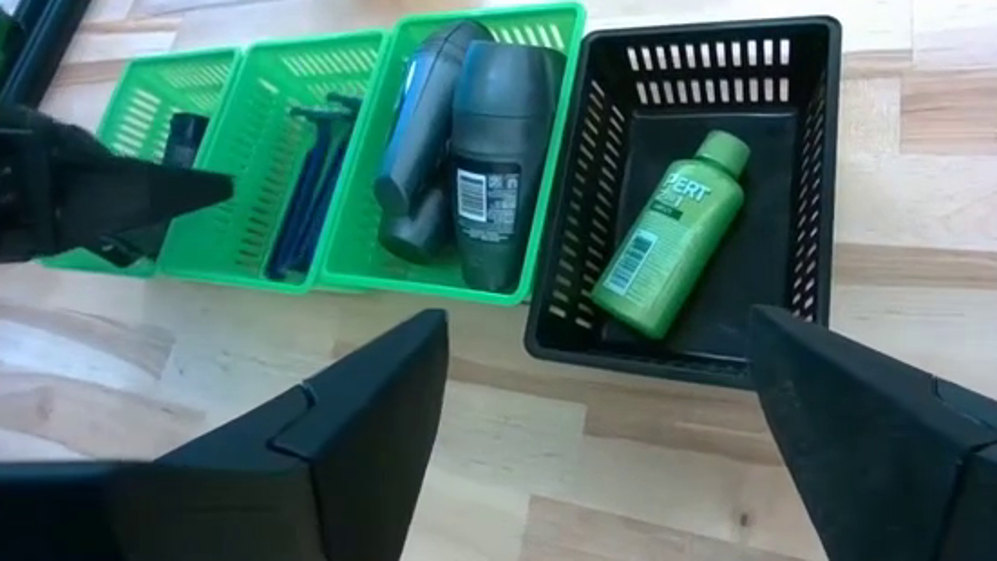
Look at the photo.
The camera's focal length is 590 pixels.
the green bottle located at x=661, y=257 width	3.6 cm
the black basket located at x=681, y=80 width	11.0 cm
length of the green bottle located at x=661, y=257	9.8 cm
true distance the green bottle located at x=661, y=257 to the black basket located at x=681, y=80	9.2 cm
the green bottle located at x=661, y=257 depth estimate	25.7 cm
